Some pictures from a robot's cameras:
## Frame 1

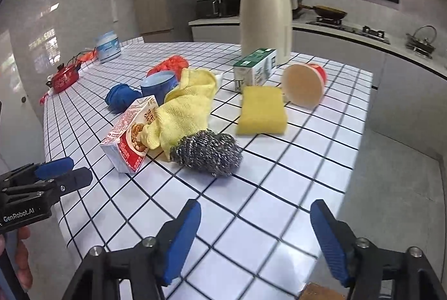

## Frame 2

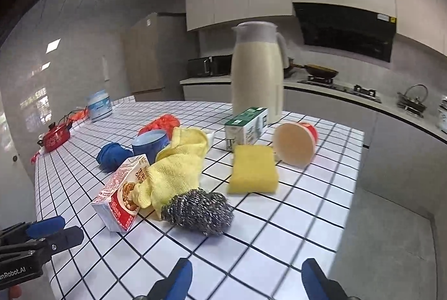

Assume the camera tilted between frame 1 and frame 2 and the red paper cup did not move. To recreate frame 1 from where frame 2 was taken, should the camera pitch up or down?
down
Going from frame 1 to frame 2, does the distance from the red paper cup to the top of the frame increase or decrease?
increase
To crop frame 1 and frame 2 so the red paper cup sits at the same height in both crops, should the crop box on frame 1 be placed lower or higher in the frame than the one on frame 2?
higher
